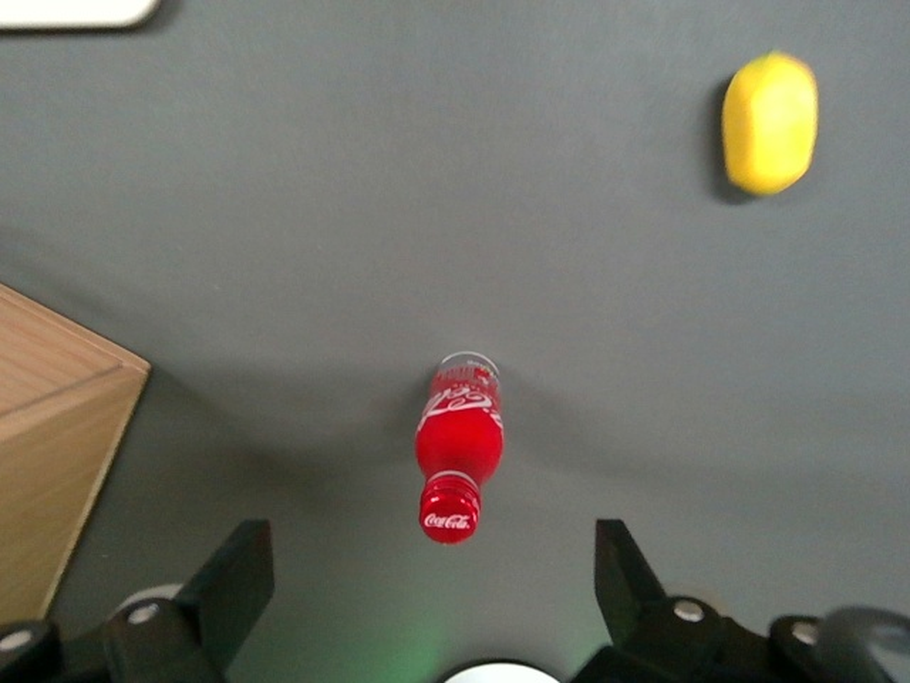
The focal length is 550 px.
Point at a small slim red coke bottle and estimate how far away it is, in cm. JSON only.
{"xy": [459, 430], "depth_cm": 29.3}
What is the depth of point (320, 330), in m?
0.418
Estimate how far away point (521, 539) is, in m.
0.458
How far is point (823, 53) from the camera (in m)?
0.359
